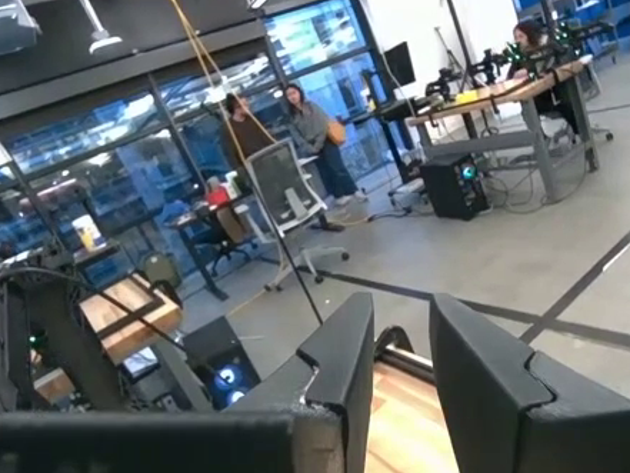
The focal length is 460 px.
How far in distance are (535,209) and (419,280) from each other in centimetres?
105.3

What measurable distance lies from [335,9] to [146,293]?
4.249 meters

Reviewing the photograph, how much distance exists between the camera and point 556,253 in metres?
2.575

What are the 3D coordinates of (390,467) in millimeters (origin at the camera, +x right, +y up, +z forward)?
(97, -296, 587)

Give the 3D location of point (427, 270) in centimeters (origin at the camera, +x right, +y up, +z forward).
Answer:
(77.0, -23.3, 312.0)

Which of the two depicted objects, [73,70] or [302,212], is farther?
[73,70]

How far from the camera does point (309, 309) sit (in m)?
3.465

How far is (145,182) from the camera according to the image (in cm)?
469.7

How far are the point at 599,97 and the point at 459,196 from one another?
2.802 m

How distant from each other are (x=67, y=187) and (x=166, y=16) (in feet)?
5.997

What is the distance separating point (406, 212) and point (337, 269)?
1.035 meters

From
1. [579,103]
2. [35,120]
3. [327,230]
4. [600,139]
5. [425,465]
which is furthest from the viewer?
[327,230]

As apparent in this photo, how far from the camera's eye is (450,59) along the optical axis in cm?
413.9

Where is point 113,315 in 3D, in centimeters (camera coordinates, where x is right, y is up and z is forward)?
(-74.8, -29.5, 183.1)

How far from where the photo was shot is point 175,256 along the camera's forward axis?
193.54 inches

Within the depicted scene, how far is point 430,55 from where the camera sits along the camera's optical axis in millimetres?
4429

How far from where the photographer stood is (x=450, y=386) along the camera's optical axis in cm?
8.8

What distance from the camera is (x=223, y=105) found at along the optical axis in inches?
176.45

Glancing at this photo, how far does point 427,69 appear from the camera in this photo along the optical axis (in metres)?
4.464

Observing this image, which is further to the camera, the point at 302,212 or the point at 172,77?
the point at 172,77

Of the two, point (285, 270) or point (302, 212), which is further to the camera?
point (285, 270)

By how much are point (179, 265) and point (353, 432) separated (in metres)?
5.084

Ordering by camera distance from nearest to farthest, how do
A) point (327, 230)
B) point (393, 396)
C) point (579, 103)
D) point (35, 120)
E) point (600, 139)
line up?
point (393, 396), point (579, 103), point (600, 139), point (35, 120), point (327, 230)
